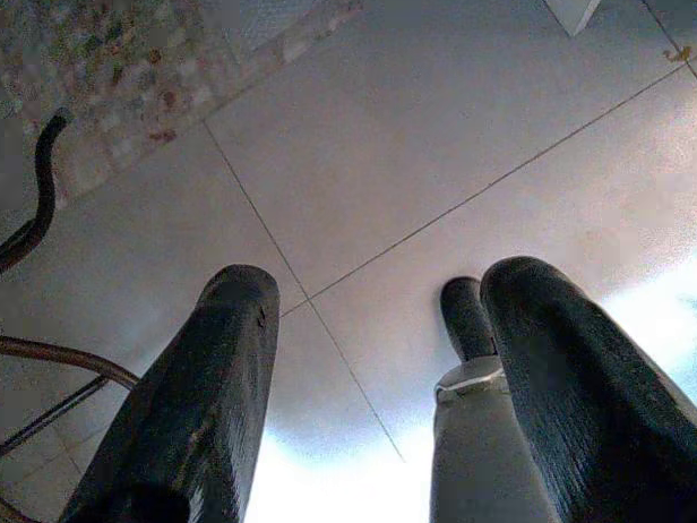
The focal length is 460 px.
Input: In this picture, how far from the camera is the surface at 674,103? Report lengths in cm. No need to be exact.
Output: 56 centimetres
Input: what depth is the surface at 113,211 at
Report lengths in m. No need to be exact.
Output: 0.77 metres
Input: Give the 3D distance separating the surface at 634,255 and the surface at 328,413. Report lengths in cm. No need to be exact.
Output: 47 centimetres
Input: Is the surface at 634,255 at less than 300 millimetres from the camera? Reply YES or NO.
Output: NO
